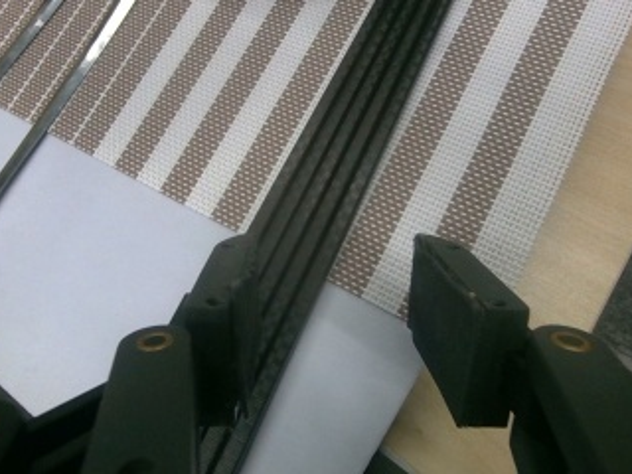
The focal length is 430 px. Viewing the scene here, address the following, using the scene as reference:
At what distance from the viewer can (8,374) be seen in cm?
13.8

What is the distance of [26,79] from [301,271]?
0.482 ft

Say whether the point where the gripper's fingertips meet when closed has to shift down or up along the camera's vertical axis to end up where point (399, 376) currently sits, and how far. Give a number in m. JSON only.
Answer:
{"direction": "down", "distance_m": 0.031}

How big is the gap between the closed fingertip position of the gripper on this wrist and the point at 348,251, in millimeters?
23

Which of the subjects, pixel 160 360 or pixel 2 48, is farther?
pixel 2 48

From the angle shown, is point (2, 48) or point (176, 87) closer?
point (176, 87)

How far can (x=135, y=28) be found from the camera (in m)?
0.173

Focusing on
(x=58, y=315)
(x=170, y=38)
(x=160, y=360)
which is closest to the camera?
(x=160, y=360)

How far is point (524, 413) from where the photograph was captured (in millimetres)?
69

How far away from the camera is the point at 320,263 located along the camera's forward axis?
13.2cm

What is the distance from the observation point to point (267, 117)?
0.152 meters

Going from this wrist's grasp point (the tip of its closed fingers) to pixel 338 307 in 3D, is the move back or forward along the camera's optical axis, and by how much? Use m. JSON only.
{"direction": "forward", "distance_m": 0.018}

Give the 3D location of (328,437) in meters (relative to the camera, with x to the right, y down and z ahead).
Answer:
(0.004, 0.057, 0.121)

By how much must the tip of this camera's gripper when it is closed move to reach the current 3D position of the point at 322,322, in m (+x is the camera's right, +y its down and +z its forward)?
(-0.001, 0.017, 0.017)

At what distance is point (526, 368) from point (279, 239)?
0.269 feet

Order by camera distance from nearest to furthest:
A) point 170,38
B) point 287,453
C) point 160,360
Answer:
point 160,360, point 287,453, point 170,38

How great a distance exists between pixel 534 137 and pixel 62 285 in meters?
0.164

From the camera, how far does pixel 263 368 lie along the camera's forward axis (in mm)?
125

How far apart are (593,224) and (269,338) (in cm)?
11.3

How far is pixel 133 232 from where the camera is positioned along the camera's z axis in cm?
14.7

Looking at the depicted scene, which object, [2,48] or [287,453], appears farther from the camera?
[2,48]

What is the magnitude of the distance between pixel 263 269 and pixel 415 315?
53mm

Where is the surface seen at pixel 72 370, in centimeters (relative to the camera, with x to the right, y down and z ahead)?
(-8.0, 4.4, 13.6)

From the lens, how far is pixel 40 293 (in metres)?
0.145

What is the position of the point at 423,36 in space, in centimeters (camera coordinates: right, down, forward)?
(3.7, -6.9, 14.9)

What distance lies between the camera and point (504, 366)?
73 millimetres

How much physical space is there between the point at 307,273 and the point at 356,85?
0.066 meters
